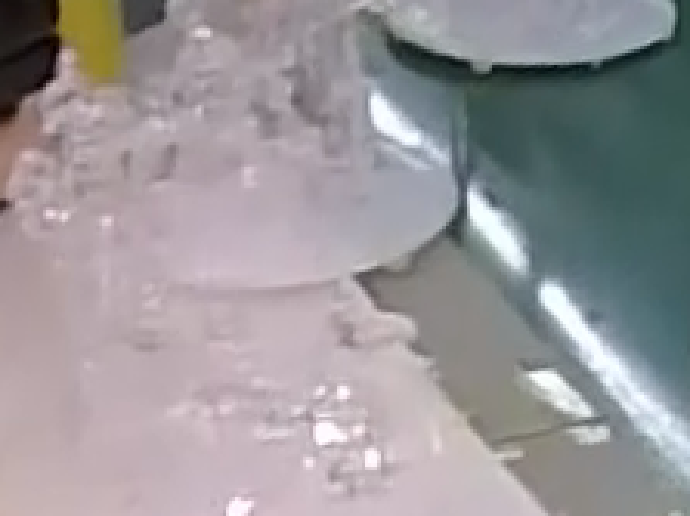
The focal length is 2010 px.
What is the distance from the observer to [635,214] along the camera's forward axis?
97.5 cm

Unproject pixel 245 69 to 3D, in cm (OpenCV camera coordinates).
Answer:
(-3.3, -6.3, 66.9)

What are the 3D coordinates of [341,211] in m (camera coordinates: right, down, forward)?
(-0.001, -0.017, 0.717)

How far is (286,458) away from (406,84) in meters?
0.376

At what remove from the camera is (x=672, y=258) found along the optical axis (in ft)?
3.301

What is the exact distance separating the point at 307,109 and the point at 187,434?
0.632ft

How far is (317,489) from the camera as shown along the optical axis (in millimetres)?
534

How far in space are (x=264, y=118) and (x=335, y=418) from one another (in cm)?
16.3

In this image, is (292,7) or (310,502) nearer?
(310,502)

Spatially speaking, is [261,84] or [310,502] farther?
[261,84]

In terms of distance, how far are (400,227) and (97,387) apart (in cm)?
18.1

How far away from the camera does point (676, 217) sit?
0.985 m

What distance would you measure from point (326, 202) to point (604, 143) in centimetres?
25.0

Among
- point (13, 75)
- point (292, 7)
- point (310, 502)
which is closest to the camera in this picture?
point (310, 502)

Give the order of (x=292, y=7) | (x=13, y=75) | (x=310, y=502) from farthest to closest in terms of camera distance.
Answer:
1. (x=13, y=75)
2. (x=292, y=7)
3. (x=310, y=502)

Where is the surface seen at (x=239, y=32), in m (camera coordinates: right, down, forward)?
(-0.034, -0.073, 0.649)

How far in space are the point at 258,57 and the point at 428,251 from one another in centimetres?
9.4

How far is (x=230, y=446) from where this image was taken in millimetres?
531

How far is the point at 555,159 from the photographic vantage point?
93.7 cm

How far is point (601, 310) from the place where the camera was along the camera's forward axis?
102.5 centimetres

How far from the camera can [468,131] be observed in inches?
35.90

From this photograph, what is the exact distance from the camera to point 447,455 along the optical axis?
579mm
